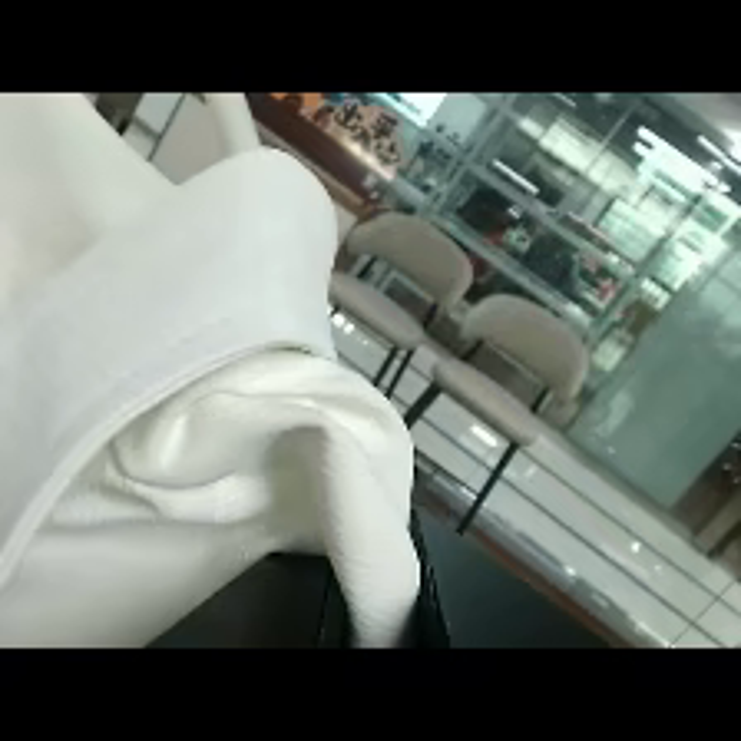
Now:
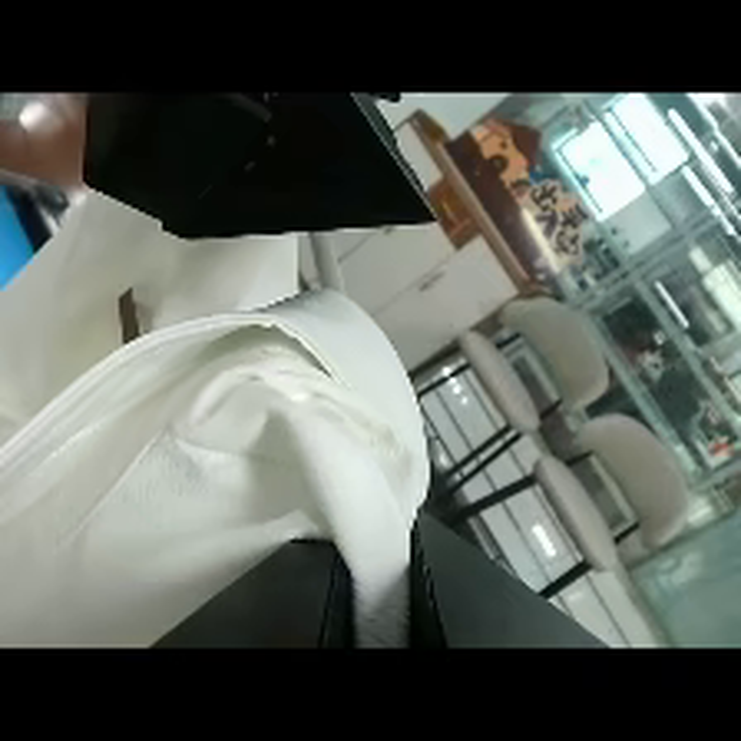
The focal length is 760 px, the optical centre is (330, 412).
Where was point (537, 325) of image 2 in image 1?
[386, 243]
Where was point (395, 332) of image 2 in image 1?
hidden
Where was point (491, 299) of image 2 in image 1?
[335, 235]
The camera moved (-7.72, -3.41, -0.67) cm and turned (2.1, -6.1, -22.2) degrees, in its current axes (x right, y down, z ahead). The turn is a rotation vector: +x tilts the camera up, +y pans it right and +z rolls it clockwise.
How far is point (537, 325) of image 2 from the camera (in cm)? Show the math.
In image 1: (386, 243)
Lens distortion: small
Corrected for the turn = (386, 243) rotated by (-2.1, 6.1, 22.2) degrees = (521, 318)
Disparity in x = 521 - 537 = -16 px
Pixels from centre = 521 - 330 = 191 px
Depth = (focal length · move right - pixels from centre · move ahead) / disparity = (760 · (-7.72) - 191 · (-0.67)) / (-16) = (-5867.2 - (-127.97)) / (-16) = -5739.23 / (-16) = 358.7 cm
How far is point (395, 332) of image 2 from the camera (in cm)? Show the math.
In image 1: hidden, so can't triangulate
Depth by eye ≈ 423.0 cm
